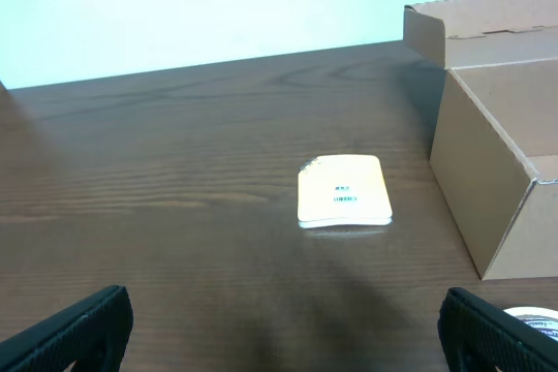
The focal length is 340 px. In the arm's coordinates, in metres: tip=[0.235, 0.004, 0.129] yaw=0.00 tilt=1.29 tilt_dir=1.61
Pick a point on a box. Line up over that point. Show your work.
Box: at (520, 160)
Spot straight below the gripper: below the image
Offset right in the image ≈ 0.125 m
Offset up in the image ≈ 0.094 m
Image right, in the arm's axes = (cos(yaw), sin(yaw)) = (cos(0.00), sin(0.00)) = (1.000, 0.000)
Image up, in the arm's axes = (-sin(yaw), cos(yaw)) = (0.000, 1.000)
Move = offset right × image right + offset up × image up = 0.125 × (1.000, 0.000) + 0.094 × (0.000, 1.000) = (0.125, 0.094) m
Target = tip + move = (0.235, 0.004) + (0.125, 0.094) = (0.360, 0.098) m
Distance to move = √(0.125² + 0.094²) = 0.156 m
Lined up before moving (within 0.02 m)? 0.156 ≥ 0.02, so no
